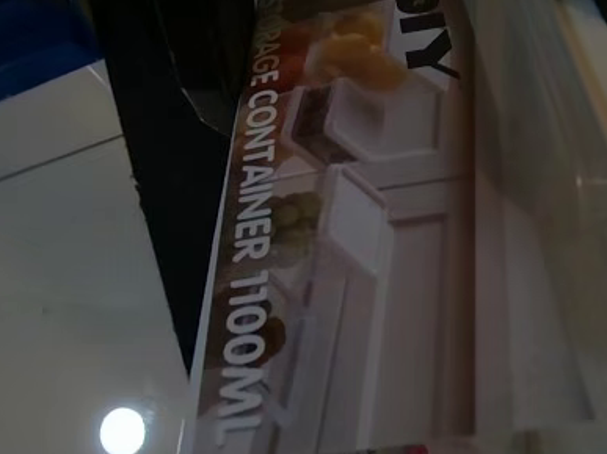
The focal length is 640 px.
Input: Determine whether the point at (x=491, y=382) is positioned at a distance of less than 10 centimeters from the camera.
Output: yes
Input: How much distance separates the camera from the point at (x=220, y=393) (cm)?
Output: ~7 centimeters
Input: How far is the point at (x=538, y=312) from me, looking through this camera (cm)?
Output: ~8 centimeters
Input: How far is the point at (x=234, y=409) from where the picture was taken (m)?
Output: ~0.07 meters
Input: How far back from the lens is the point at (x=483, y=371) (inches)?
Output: ~3 inches
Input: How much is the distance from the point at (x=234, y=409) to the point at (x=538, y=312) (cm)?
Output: ~4 centimeters
